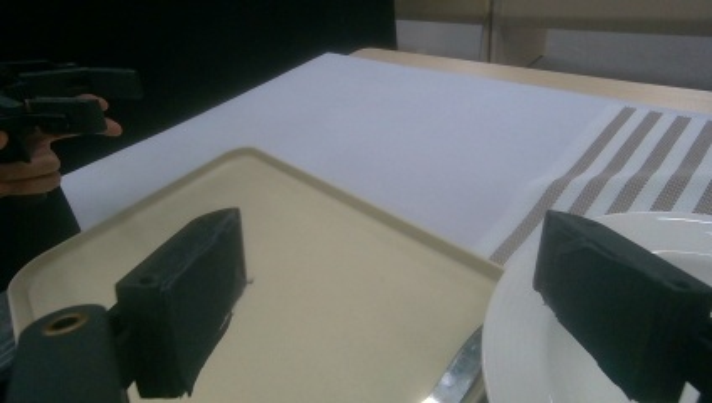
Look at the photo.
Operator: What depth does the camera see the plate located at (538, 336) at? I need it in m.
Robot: 0.190 meters
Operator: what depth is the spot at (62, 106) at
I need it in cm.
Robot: 24.6 centimeters
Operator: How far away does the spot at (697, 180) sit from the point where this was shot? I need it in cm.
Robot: 29.3 centimeters
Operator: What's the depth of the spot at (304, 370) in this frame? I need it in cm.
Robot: 22.8 centimeters
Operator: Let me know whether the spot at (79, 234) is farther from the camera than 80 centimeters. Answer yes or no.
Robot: no
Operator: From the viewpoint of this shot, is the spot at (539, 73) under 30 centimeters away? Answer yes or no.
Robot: no
